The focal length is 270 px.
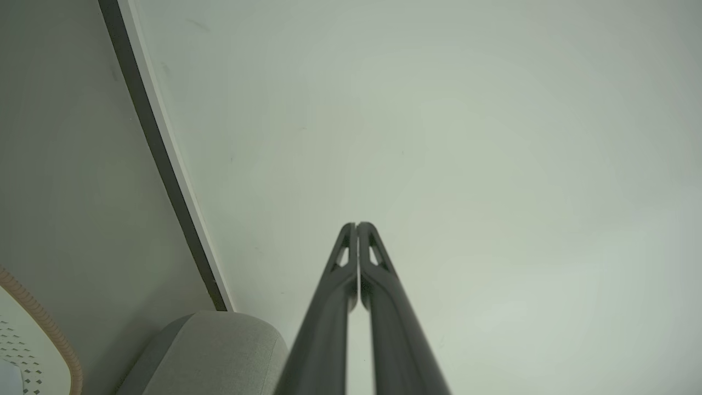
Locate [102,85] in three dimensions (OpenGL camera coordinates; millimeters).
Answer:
(-501, 248, -513)

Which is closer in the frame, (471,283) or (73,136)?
(73,136)

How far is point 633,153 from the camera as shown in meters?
0.617

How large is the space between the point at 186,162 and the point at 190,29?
29.9 cm

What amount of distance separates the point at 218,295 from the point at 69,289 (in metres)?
0.483

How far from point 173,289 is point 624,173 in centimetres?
123.2

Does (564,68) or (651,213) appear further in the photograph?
(651,213)

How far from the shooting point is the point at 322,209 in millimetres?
728

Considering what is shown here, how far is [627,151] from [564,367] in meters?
0.958

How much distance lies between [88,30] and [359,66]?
1.724 feet

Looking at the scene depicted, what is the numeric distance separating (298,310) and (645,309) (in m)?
1.246

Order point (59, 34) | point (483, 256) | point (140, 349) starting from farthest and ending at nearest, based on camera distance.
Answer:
point (483, 256) → point (140, 349) → point (59, 34)

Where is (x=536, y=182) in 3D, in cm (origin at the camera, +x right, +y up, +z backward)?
(47.1, 6.5, -67.0)

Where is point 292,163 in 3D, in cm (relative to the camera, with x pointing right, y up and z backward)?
(-14.7, 11.3, -66.4)

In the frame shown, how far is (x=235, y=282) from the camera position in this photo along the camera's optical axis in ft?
2.902

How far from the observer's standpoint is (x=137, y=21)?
0.510 m

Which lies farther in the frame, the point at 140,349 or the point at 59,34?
the point at 140,349

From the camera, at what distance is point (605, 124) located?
0.589 meters

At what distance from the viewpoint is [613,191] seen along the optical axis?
2.196 ft

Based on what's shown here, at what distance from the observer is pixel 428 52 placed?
53.5 centimetres

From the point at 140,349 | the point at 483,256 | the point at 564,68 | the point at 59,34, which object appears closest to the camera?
the point at 59,34

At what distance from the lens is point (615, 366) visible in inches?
42.29

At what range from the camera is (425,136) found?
621mm
